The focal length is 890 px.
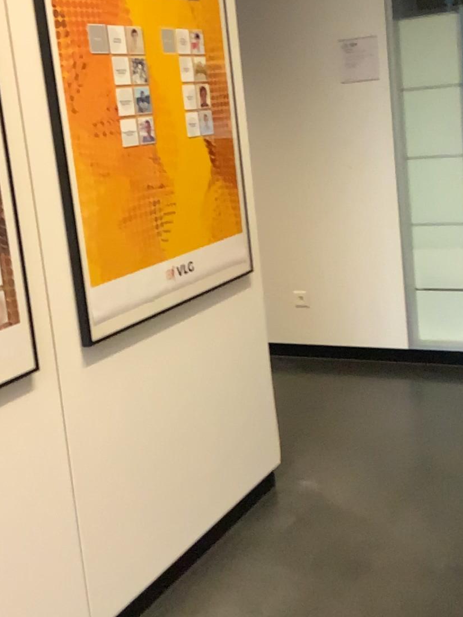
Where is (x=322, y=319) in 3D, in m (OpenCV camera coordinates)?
(0.50, 0.06, 4.88)

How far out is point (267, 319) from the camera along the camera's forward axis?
4.96 metres

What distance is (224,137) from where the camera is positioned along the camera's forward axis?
2986mm

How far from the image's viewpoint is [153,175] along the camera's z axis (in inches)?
103

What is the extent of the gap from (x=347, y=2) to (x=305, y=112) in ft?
1.99

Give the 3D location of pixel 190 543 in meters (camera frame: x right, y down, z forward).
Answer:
(-0.12, 0.74, 2.93)

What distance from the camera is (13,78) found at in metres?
2.11

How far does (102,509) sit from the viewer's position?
2509 mm

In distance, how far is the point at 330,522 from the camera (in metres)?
3.10

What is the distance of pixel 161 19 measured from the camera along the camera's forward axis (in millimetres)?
2624

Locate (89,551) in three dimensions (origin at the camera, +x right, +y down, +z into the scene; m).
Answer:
(-0.37, 0.64, 2.47)

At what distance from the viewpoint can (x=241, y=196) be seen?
3.11 metres

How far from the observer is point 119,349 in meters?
2.53

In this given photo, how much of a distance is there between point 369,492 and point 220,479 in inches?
23.0
